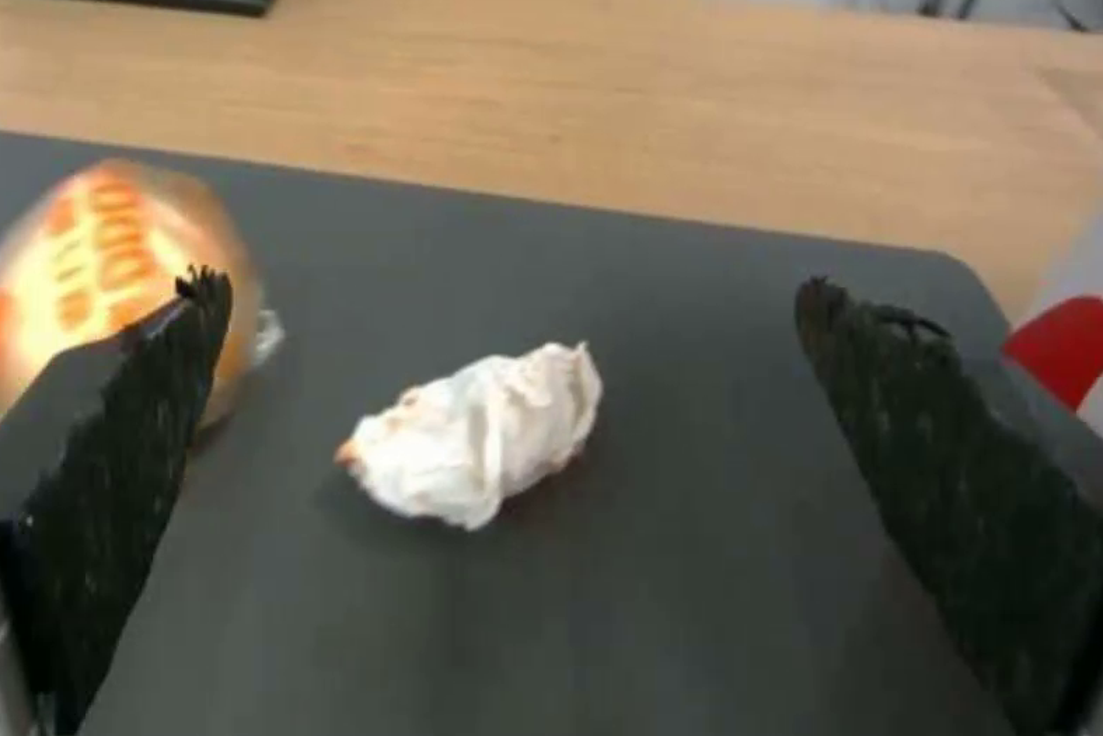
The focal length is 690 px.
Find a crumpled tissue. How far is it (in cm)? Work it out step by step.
Pixel: (477, 435)
Endpoints: (375, 501), (594, 365)
Size in pixels = √((594 - 375)² + (501 - 365)²) = 258 px
True size ≈ 7.8 cm
Distance = focal length · true size / size in pixels = 690 · 7.8 / 258 = 20.9 cm
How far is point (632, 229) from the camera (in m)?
0.310
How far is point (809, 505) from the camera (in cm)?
22.3
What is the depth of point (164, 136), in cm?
33.7
